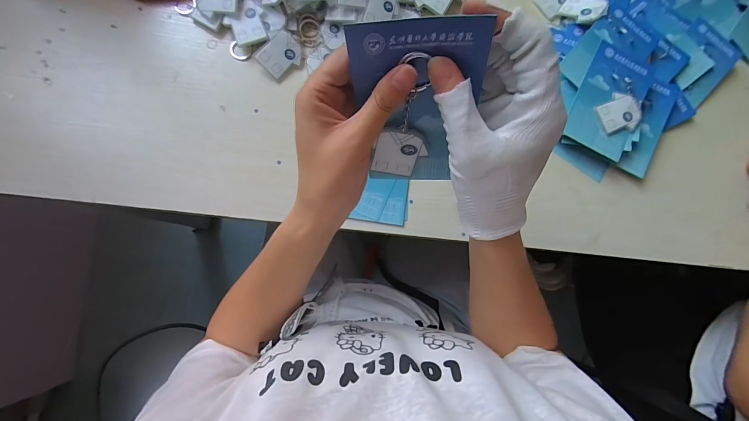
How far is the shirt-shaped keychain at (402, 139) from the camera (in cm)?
22.7
